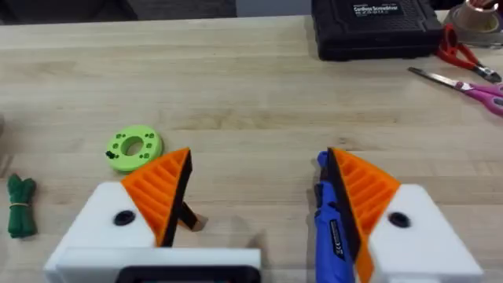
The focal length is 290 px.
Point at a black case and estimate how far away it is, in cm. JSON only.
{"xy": [377, 23], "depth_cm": 54.6}
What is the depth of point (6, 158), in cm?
50.2
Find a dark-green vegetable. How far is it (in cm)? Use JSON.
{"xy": [19, 206], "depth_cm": 43.2}
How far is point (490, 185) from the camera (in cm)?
43.4
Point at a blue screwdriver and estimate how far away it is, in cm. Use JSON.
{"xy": [330, 228], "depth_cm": 37.2}
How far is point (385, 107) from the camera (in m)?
0.519
